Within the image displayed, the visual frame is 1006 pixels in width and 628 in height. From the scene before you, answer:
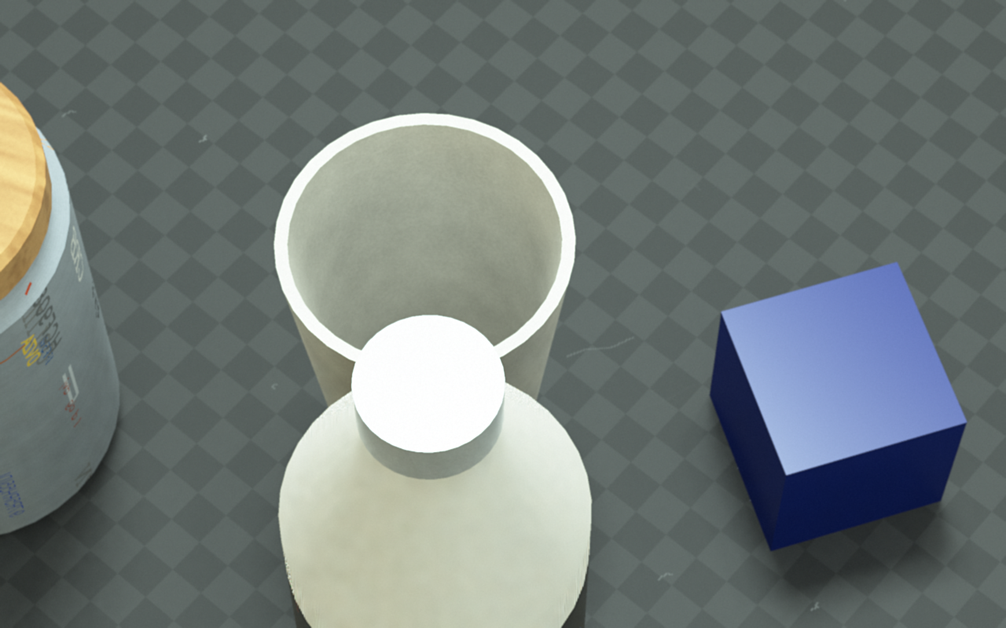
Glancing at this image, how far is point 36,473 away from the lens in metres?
0.736

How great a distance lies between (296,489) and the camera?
23.89 inches

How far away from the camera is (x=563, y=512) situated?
0.602m

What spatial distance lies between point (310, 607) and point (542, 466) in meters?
0.060

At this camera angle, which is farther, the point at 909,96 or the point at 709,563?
the point at 909,96

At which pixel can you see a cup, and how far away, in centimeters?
(425, 243), 74.4 centimeters

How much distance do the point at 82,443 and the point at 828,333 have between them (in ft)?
0.645

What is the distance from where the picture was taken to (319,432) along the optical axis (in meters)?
0.609

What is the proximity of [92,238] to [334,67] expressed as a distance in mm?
88

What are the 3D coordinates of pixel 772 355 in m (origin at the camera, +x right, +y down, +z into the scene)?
(0.069, 0.011, 0.731)

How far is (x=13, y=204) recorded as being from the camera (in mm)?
664

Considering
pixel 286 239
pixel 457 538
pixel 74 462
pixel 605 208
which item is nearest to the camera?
pixel 457 538

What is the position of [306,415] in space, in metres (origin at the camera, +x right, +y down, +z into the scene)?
(-0.054, 0.028, 0.778)

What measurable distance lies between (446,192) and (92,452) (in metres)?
0.120

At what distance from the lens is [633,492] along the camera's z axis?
0.767m

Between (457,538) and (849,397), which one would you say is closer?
(457,538)

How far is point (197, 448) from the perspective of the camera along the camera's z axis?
2.536 feet

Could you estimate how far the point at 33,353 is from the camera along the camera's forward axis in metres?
0.689
